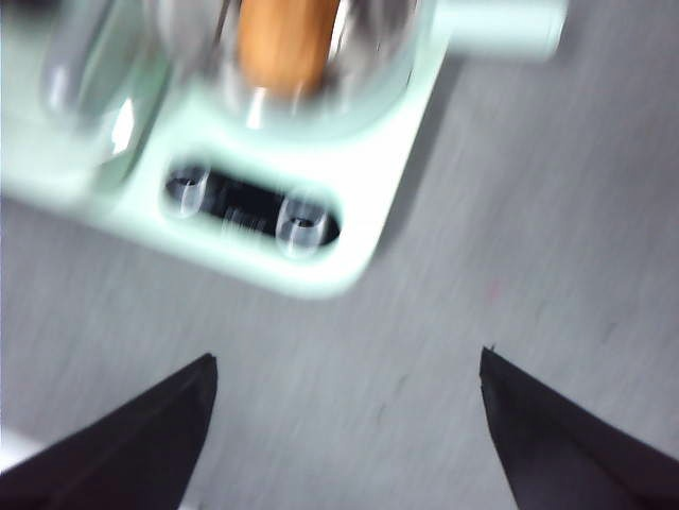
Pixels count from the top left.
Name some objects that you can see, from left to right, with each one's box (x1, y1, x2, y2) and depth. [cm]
- mint green container: [1, 0, 171, 211], 29.8 cm
- mint green toy stove: [2, 0, 565, 298], 33.6 cm
- orange toy food: [238, 0, 340, 98], 27.8 cm

